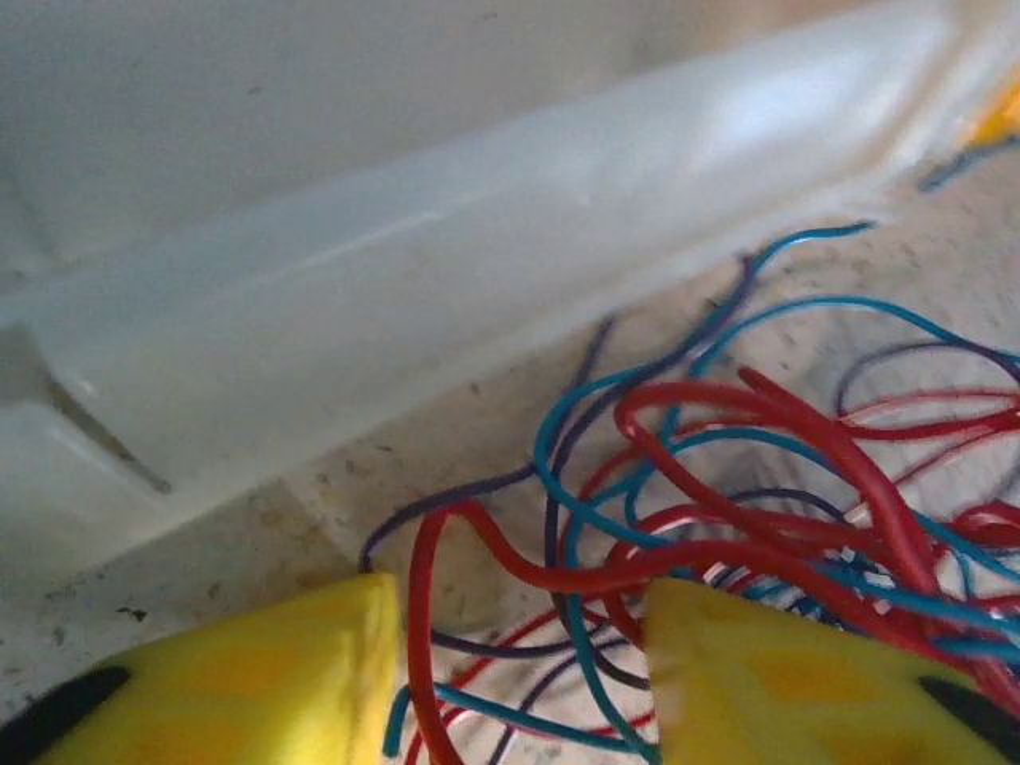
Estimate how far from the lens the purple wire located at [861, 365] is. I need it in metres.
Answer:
0.129 m.
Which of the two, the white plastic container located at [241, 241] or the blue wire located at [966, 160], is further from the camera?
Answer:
The blue wire.
